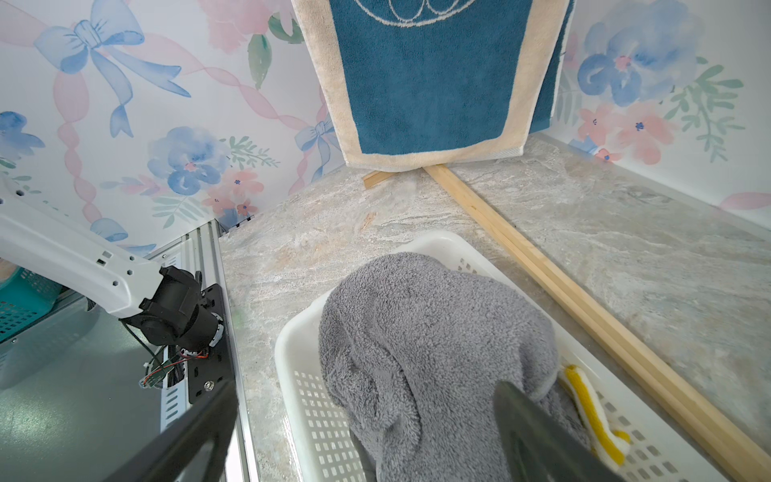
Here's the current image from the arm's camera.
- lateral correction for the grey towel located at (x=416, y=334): right
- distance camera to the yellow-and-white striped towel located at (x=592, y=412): 20.8cm
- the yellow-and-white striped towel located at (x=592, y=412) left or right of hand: right
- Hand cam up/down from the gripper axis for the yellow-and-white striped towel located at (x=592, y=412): down
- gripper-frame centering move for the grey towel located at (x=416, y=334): right 3.6cm, then down 6.9cm
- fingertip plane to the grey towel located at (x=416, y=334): 9.8cm
